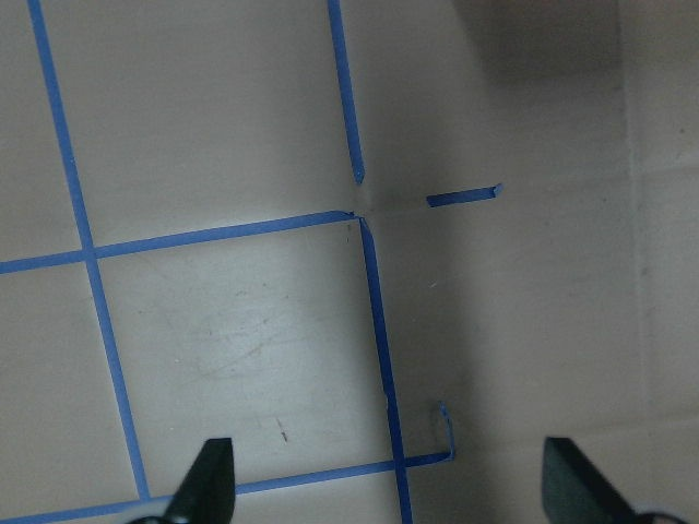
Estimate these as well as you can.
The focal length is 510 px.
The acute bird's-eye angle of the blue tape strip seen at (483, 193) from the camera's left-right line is 9°.
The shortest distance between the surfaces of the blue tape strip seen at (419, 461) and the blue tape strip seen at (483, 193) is 0.232 metres.
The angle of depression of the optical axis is 82°.
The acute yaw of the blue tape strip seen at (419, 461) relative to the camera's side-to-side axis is 10°.
